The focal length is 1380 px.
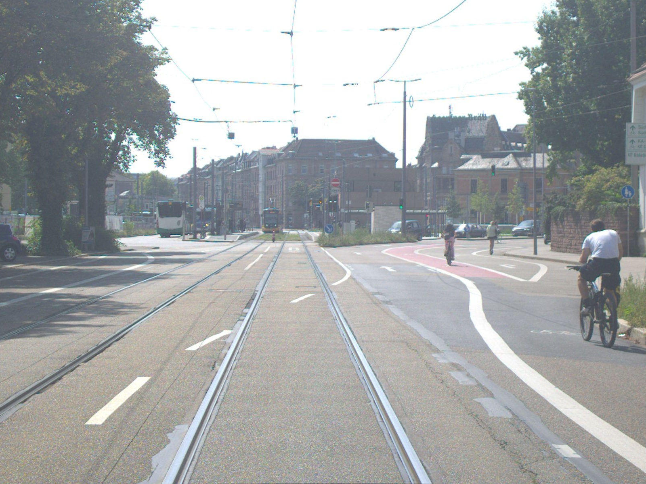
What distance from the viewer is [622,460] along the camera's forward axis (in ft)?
29.6

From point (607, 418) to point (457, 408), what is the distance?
3.93ft

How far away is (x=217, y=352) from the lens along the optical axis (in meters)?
16.0

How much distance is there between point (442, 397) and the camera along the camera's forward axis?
11973mm

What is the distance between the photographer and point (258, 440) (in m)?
9.68

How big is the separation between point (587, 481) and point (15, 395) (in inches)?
222

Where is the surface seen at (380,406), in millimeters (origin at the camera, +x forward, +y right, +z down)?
(11477, 474, 1358)

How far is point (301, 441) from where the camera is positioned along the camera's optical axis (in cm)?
979

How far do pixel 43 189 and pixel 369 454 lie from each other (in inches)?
2138

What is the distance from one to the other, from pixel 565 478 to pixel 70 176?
53651 mm

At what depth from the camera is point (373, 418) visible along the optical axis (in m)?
10.8

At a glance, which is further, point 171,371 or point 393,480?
point 171,371

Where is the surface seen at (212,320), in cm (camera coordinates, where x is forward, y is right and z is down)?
(2091, -167, 118)

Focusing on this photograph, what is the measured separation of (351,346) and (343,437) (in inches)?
277

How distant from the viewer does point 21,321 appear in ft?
67.3

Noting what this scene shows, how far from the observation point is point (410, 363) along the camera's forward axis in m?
14.8

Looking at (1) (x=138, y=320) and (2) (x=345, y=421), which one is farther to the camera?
(1) (x=138, y=320)

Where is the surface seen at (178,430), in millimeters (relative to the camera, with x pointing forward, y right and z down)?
(10213, -1066, 1388)

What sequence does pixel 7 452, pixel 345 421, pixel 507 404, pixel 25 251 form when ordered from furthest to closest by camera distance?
pixel 25 251 → pixel 507 404 → pixel 345 421 → pixel 7 452

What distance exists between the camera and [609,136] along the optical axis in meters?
74.1

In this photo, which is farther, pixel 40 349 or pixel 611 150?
pixel 611 150

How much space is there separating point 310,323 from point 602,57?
5551 centimetres

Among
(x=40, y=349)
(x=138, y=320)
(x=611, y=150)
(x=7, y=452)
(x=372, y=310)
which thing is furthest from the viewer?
(x=611, y=150)
